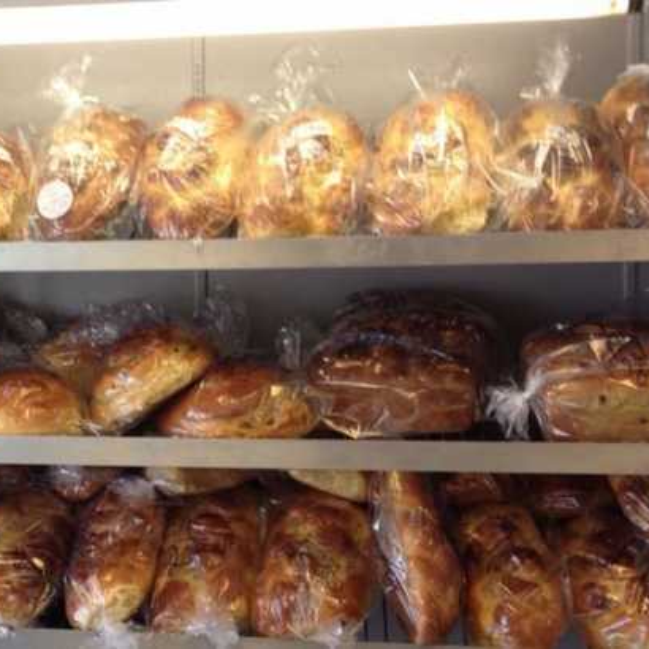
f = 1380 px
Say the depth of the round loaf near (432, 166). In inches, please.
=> 70.7 inches
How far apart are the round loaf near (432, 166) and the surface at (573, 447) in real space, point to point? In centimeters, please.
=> 40.6 centimeters
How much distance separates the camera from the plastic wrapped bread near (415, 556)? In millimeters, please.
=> 1887 millimeters
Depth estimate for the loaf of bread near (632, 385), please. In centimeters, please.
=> 180.2 centimeters
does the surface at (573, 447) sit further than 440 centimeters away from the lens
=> No
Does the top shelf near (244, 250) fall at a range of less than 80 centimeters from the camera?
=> No
